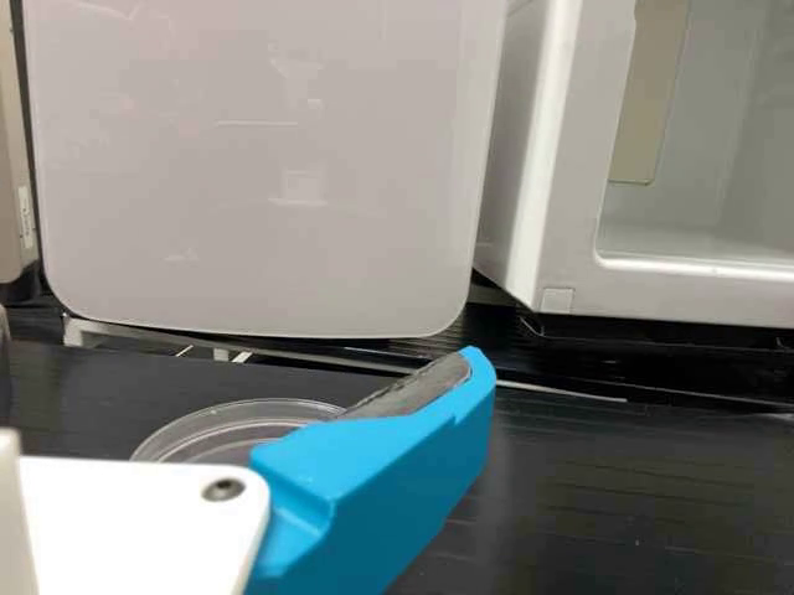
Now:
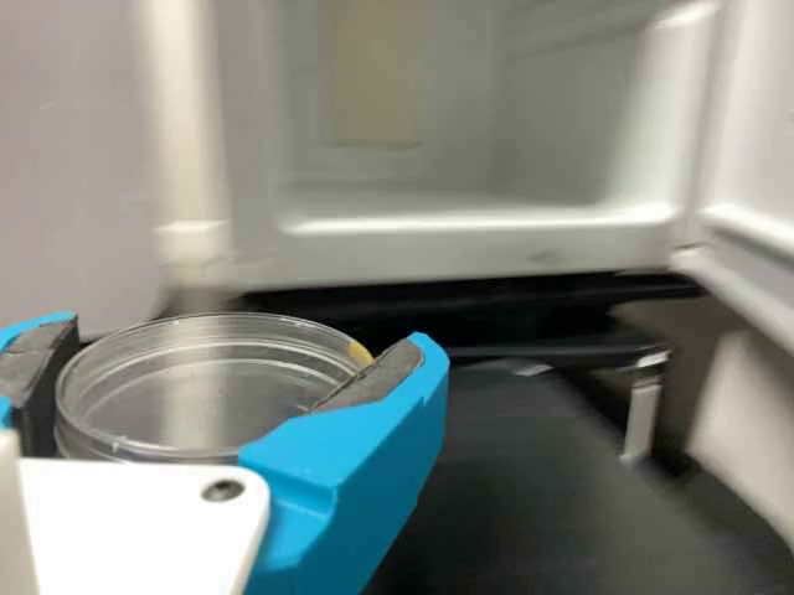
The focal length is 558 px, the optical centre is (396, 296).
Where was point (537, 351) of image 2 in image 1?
out of view
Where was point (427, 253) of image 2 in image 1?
[727, 305]
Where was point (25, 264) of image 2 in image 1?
[376, 277]
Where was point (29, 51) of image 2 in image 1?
[418, 109]
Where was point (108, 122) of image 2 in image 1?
[461, 168]
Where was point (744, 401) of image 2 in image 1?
out of view
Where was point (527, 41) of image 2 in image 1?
out of view
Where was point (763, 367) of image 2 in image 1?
out of view
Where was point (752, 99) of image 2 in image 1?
out of view
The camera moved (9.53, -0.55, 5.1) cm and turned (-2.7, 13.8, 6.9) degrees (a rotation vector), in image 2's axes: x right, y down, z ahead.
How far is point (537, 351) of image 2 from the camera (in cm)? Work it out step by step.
In image 1: out of view, so can't triangulate
Depth by eye ≈ 35.0 cm
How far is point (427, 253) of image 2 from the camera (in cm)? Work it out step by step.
In image 1: (727, 305)
Lens distortion: small
Corrected for the turn = (727, 305) rotated by (2.7, -13.8, -6.9) degrees = (563, 251)
Disparity in x = 563 − 427 = 136 px
Pixels from centre = 563 − 396 = 167 px
Depth = (focal length × move right − pixels from centre × move ahead) ÷ disparity = (558 × 9.53 − 167 × 5.1) ÷ 136 = (5317.74 − 851.7) ÷ 136 = 4466.04 ÷ 136 = 32.8 cm
